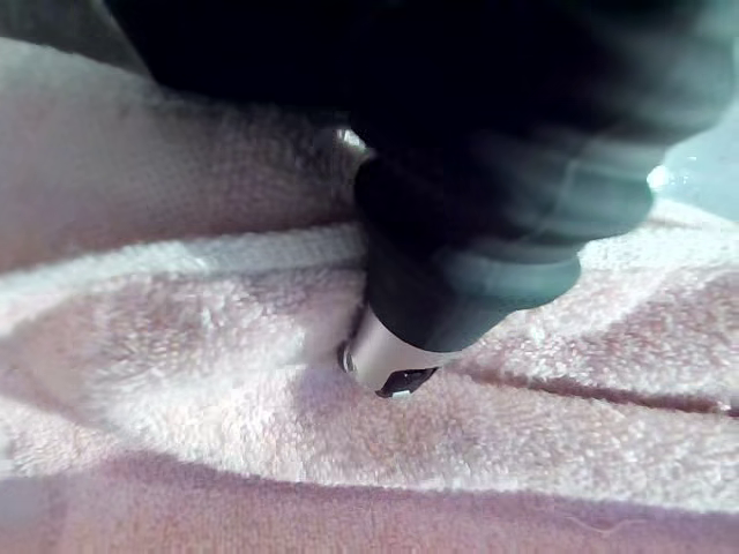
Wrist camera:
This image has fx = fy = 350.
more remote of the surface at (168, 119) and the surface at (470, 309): the surface at (168, 119)
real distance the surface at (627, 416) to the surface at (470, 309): 5 cm
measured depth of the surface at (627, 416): 8 cm
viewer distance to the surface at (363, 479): 9 cm
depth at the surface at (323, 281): 8 cm
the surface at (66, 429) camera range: 9 cm
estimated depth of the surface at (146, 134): 9 cm
